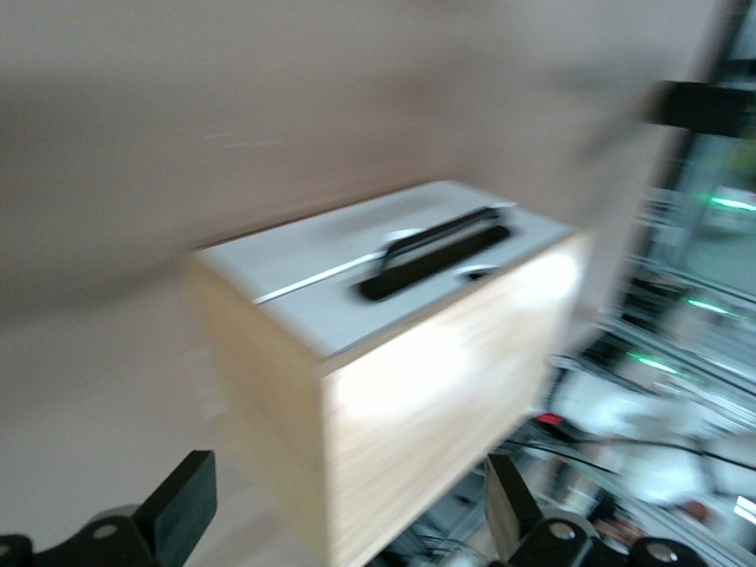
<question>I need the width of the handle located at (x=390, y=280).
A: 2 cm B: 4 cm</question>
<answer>B</answer>
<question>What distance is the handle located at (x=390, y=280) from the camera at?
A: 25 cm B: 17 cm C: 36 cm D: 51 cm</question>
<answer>C</answer>
